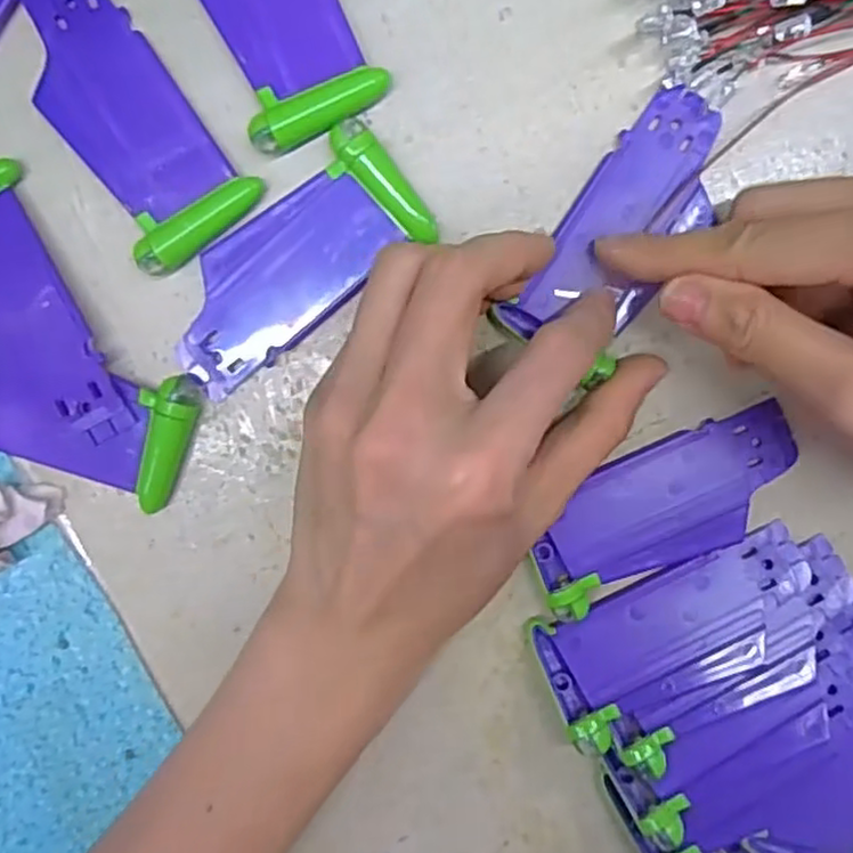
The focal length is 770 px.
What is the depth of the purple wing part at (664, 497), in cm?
24.4
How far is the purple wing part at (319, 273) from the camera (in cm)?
23.9
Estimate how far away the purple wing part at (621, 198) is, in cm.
23.8
